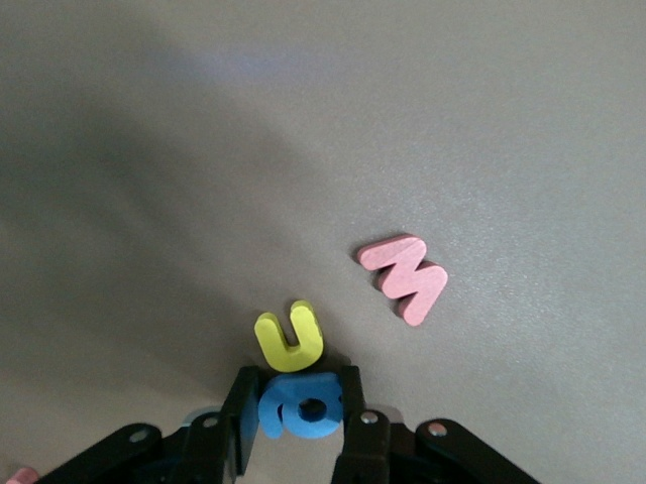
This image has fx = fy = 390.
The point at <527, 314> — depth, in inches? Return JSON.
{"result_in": 6.4}
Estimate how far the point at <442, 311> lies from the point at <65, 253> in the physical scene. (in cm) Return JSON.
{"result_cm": 15.3}
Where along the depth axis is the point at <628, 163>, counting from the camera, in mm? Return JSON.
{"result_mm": 156}
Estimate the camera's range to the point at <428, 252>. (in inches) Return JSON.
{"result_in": 6.2}
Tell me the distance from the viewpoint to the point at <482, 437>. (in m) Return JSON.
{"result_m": 0.166}
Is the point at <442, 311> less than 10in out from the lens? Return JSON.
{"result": true}
